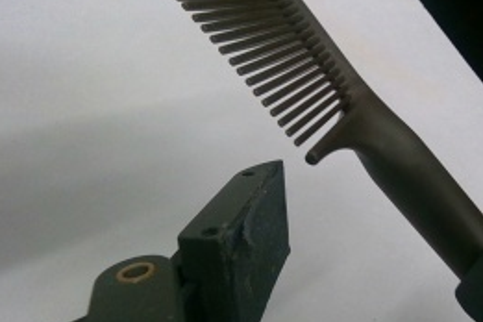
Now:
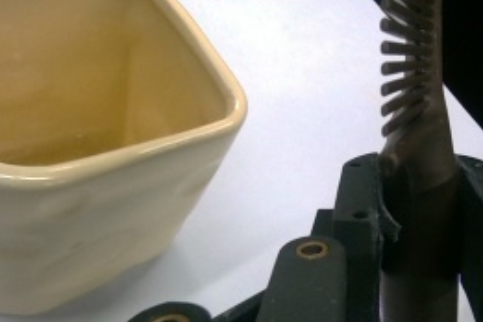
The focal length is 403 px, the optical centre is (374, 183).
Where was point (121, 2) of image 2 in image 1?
out of view
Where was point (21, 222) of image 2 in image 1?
out of view
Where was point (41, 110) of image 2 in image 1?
out of view
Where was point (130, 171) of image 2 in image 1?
out of view
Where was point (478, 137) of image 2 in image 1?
[480, 97]
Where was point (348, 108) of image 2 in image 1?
hidden
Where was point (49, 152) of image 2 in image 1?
out of view
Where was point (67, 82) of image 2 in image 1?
out of view
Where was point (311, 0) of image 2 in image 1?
out of view
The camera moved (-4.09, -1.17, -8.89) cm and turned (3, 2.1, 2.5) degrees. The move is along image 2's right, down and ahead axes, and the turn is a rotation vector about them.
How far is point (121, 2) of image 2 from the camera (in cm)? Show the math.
Match in image 1: out of view, so can't triangulate
Depth by eye ~ 15.1 cm
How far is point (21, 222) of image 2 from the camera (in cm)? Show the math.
Match in image 1: out of view, so can't triangulate
Depth by eye ~ 10.2 cm
